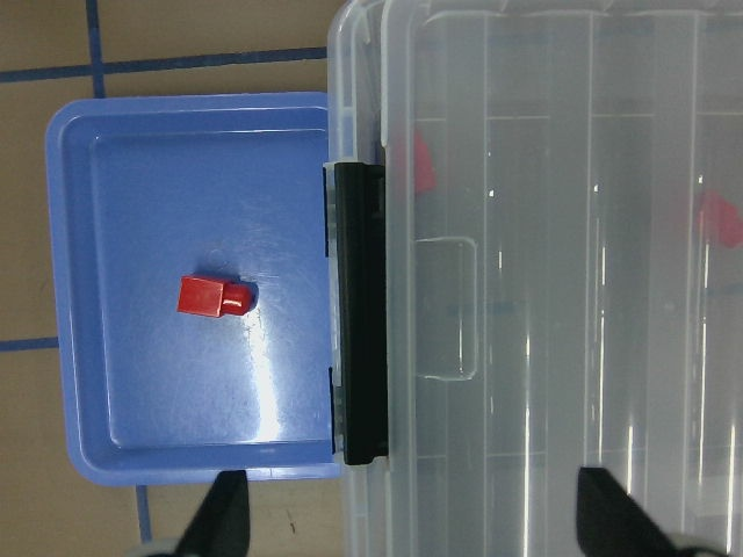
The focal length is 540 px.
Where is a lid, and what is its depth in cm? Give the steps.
Location: (174, 188)
Edge pixels: (185, 97), (197, 480)
Size in pixels = sqrt((197 - 185)**2 + (480 - 97)**2) = 383 px
Real size ~ 33.2 cm
Depth = focal length * real size / size in pixels = 540 * 33.2 / 383 = 46.8 cm
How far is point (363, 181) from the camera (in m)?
0.310
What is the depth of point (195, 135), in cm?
47.6
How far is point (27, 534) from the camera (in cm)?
49.9
